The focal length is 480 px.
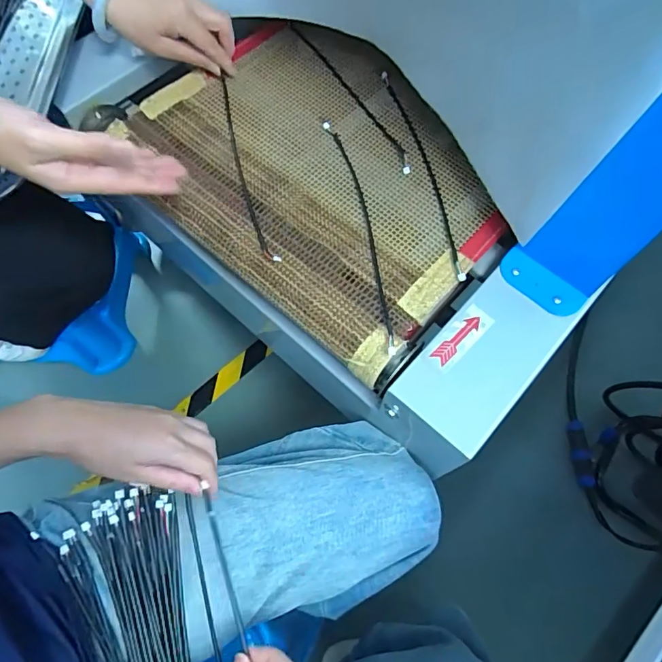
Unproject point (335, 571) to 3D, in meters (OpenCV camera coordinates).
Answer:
(0.004, 0.209, 0.417)

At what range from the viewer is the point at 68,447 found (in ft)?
1.118

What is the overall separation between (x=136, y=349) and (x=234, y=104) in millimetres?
692

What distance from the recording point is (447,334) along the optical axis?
16.38 inches

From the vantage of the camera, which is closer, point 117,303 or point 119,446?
point 119,446

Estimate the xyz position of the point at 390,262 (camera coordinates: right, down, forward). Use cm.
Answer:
(5.7, -6.6, 45.7)

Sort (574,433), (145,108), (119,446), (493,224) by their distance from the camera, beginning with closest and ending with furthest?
(119,446)
(493,224)
(145,108)
(574,433)

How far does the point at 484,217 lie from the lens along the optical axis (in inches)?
19.17

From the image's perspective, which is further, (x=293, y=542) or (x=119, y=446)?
(x=293, y=542)

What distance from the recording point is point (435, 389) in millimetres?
397

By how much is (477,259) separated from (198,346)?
2.437 ft

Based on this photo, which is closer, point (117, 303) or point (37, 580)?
point (37, 580)

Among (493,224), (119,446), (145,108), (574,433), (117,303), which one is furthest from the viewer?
(117,303)

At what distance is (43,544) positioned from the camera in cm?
38.0

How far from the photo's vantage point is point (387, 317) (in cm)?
43.2

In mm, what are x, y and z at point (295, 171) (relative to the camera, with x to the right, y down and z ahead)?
(-37, -166, 498)

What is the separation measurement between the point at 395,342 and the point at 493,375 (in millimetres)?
87

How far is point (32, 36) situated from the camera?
22.21 inches

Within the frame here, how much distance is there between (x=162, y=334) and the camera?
106.8cm

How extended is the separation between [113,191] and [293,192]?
0.170 meters

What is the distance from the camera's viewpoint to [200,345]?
1.057 metres

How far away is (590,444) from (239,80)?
3.115ft

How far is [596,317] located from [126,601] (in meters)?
0.983
